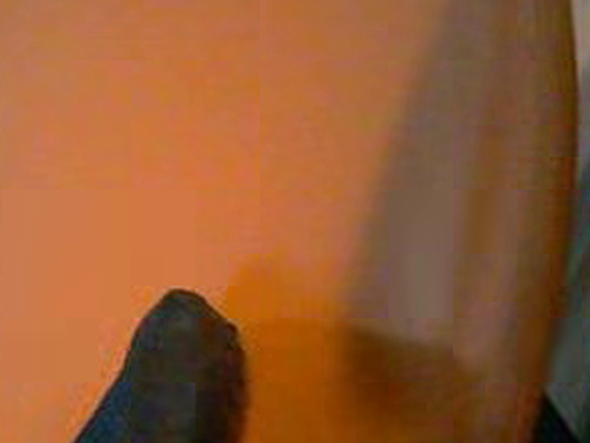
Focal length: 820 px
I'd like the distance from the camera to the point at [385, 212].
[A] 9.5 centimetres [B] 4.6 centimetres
[A]
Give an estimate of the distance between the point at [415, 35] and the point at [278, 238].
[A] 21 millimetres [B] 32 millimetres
[B]
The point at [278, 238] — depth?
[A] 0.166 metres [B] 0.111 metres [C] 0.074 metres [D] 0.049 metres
[B]
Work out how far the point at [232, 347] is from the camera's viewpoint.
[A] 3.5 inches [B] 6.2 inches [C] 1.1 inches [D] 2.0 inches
[A]
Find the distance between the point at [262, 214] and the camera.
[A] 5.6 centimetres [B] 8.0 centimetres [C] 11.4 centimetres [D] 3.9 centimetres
[C]
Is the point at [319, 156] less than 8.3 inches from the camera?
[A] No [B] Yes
[B]
